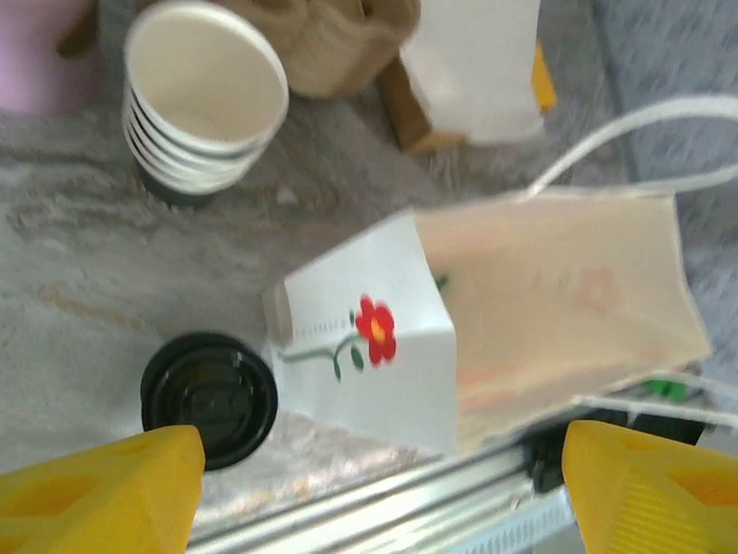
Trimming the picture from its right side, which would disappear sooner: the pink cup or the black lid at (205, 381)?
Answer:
The black lid.
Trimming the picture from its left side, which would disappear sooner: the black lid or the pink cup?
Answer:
The pink cup.
